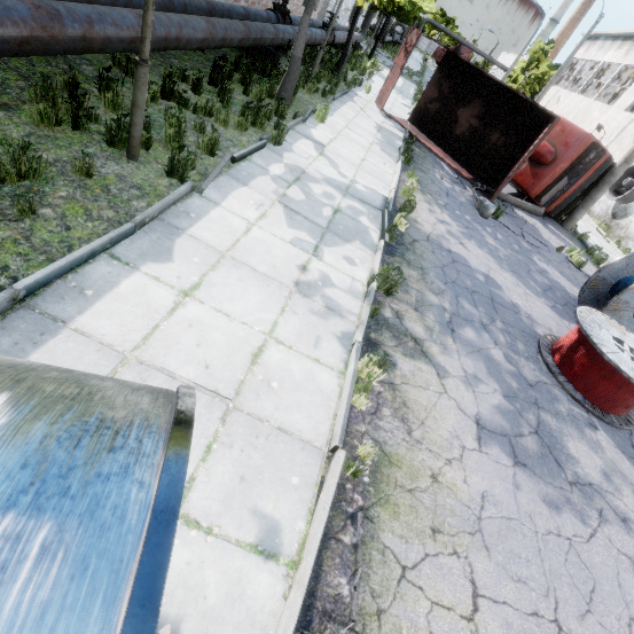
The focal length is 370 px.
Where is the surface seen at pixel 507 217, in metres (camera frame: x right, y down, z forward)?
(6.80, -3.56, 12.89)

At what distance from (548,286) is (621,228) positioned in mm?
14217

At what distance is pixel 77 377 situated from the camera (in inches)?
50.1

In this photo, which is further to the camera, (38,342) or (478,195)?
(478,195)

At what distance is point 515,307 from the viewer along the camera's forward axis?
25.3 feet

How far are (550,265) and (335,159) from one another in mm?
7358

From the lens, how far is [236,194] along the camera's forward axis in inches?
238

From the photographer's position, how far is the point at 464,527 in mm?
3547

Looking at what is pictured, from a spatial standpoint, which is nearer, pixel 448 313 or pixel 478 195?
pixel 448 313

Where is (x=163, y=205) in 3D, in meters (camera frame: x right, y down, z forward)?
(-1.99, -1.45, 4.81)

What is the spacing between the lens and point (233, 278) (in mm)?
4605

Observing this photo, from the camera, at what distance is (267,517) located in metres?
2.88

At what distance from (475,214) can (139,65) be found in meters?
9.80

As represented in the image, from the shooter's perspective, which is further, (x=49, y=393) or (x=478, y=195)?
(x=478, y=195)

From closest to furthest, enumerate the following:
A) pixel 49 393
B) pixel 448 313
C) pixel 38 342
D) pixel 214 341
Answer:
pixel 49 393
pixel 38 342
pixel 214 341
pixel 448 313

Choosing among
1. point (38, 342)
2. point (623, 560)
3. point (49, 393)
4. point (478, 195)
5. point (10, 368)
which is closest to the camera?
point (49, 393)

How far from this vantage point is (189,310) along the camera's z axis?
3.96m

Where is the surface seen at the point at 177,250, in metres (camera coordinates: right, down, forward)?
(-1.70, -0.81, 4.52)

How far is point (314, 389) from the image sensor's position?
394 cm

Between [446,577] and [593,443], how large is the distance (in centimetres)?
387

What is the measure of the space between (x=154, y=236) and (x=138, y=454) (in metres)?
4.09

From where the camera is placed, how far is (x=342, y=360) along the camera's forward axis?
4.42 meters

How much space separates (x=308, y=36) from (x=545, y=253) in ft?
40.1
